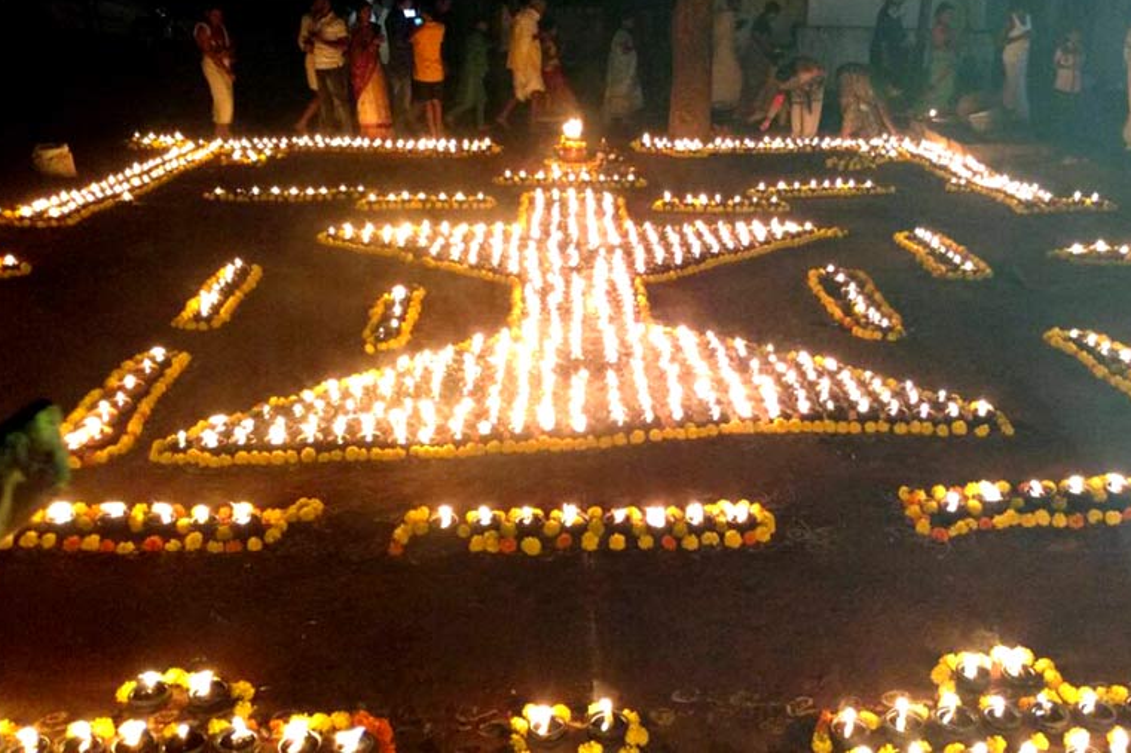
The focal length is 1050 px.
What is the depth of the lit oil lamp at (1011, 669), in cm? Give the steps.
Endpoints: (989, 672), (1043, 672)
Actual size: about 21.9 cm
Size in the image = 1043 - 989 = 54 px
Depth = focal length * actual size / size in the image = 1050 * 21.9 / 54 = 425.8 cm
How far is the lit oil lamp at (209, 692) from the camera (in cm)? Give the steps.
Endpoints: (187, 691), (231, 691)
Actual size: about 17.0 cm
Size in the image = 231 - 187 = 44 px
Depth = focal length * actual size / size in the image = 1050 * 17.0 / 44 = 405.7 cm
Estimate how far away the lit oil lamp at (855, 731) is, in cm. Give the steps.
Endpoints: (826, 727), (878, 727)
Actual size: about 19.2 cm
Size in the image = 878 - 826 = 52 px
Depth = focal length * actual size / size in the image = 1050 * 19.2 / 52 = 387.7 cm
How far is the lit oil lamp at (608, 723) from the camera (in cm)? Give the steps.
Endpoints: (607, 698), (607, 748)
Actual size: about 18.6 cm
Size in the image = 748 - 698 = 50 px
Depth = focal length * actual size / size in the image = 1050 * 18.6 / 50 = 390.6 cm
